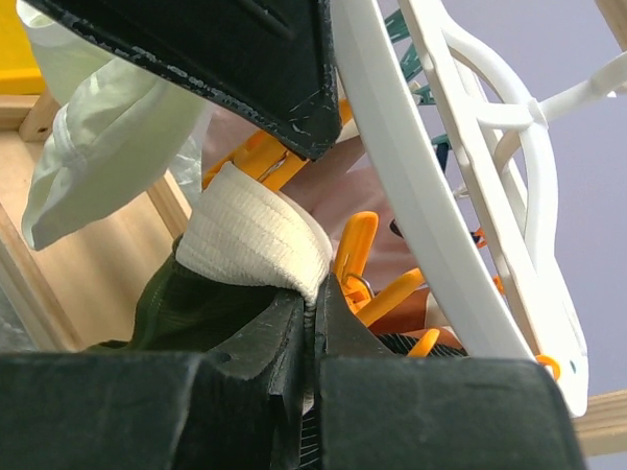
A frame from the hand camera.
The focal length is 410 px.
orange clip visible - yes
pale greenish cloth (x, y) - x=101, y=138
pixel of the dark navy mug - not in this picture
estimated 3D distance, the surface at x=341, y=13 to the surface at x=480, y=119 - 166 mm
